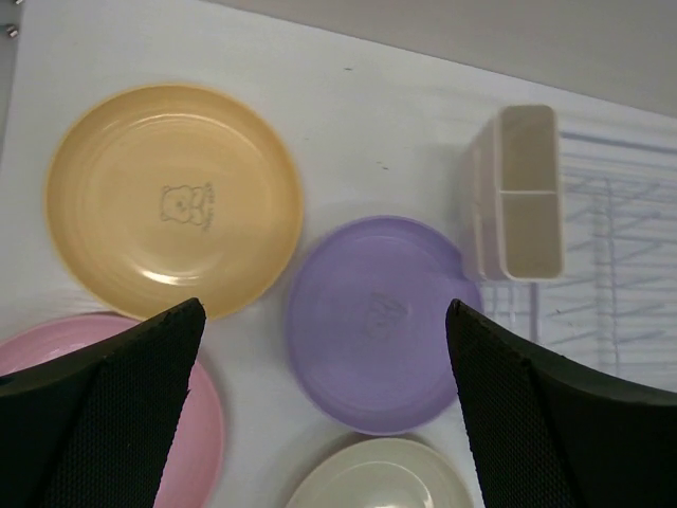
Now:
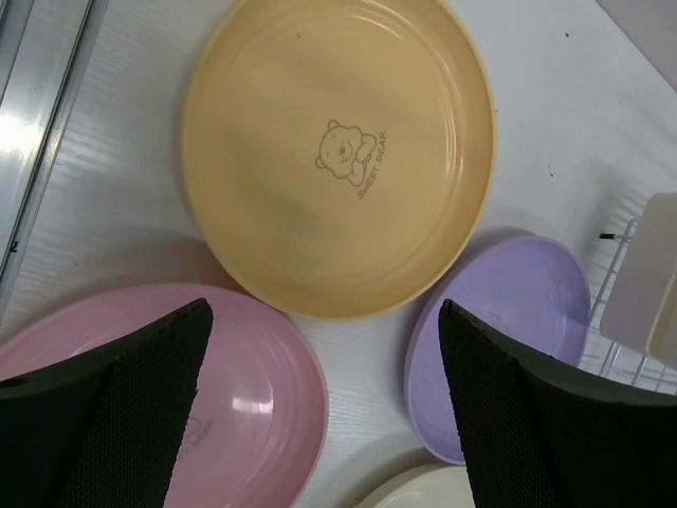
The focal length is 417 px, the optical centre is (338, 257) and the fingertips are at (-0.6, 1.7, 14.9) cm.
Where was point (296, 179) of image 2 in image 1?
[149, 233]
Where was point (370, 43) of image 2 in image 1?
[176, 133]
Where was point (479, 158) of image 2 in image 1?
[285, 172]
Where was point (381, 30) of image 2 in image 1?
[179, 125]
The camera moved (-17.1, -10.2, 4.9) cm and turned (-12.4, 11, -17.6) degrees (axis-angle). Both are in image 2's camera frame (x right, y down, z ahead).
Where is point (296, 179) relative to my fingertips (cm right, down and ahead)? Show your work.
Same point in image 1: (149, 233)
Lens distortion: small
Corrected for the turn = (149, 233) rotated by (12.4, -11, 17.6) degrees = (63, 51)
Parallax in x = 63 - 296 = -233 px
Pixels from centre = 63 - 338 = -275 px
Depth = (focal length * move right - pixels from centre * move ahead) / parallax = (417 * (-17.1) - (-275) * 4.9) / (-233) = (-7130.7 - (-1347.5)) / (-233) = -5783.2 / (-233) = 24.8 cm
Right of the camera = (x - centre x) * depth / focal length = (296 - 338) * 24.8 / 417 = -2.5 cm
Down from the camera = (y - centre y) * depth / focal length = (179 - 257) * 24.8 / 417 = -4.6 cm
Offset = (right, down, depth) - fingertips = (-2.5, -4.6, 24.8) - (-0.6, 1.7, 14.9) = (-1.9, -6.3, 9.9) cm
Is that point where the fingertips would close? no
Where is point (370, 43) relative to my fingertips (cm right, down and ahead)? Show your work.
Same point in image 1: (176, 133)
Lens distortion: small
Corrected for the turn = (176, 133) rotated by (12.4, -11, 17.6) degrees = (123, -60)
Parallax in x = 123 - 370 = -247 px
Pixels from centre = 123 - 338 = -215 px
Depth = (focal length * move right - pixels from centre * move ahead) / parallax = (417 * (-17.1) - (-215) * 4.9) / (-247) = (-7130.7 - (-1053.5)) / (-247) = -6077.2 / (-247) = 24.6 cm
Right of the camera = (x - centre x) * depth / focal length = (370 - 338) * 24.6 / 417 = 1.9 cm
Down from the camera = (y - centre y) * depth / focal length = (43 - 257) * 24.6 / 417 = -12.6 cm
Offset = (right, down, depth) - fingertips = (1.9, -12.6, 24.6) - (-0.6, 1.7, 14.9) = (2.5, -14.3, 9.7) cm
Is that point where the fingertips would close? no
